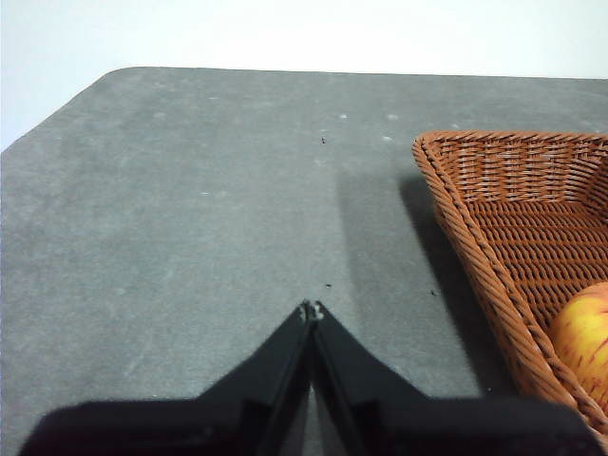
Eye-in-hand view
- Tell me how far into the scene the basket at (494, 257) sits, measured from the camera.
(1) 14.4 centimetres (2) 5.3 centimetres (3) 8.8 centimetres (4) 23.6 centimetres
- 4
- Tell me how far into the scene the surface at (281, 84) sits, measured from the camera.
(1) 249.4 centimetres (2) 129.9 centimetres (3) 478.5 centimetres (4) 67.7 centimetres
- 4
- Tell me how far into the scene the surface at (383, 185) sits, measured from the camera.
(1) 10.4 centimetres (2) 86.2 centimetres (3) 21.1 centimetres (4) 42.6 centimetres
- 4
- Tell me how far into the scene the surface at (564, 76) sits, measured from the camera.
(1) 124.6 centimetres (2) 74.8 centimetres
- 2
- Tell me how far into the scene the surface at (153, 47) sits, measured from the camera.
(1) 70.8 centimetres (2) 43.0 centimetres
- 1
- Tell me how far into the scene the surface at (241, 315) sits, measured from the camera.
(1) 28.1 centimetres (2) 12.9 centimetres
- 1
